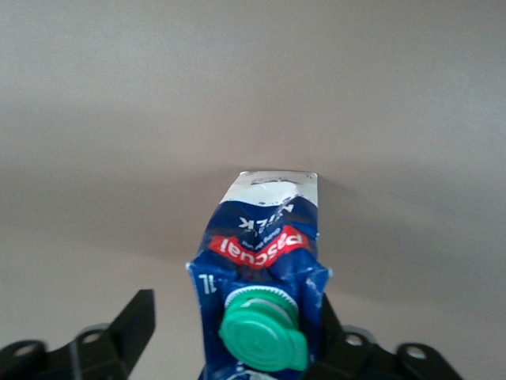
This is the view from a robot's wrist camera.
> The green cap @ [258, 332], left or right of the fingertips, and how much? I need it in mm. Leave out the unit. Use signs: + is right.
12
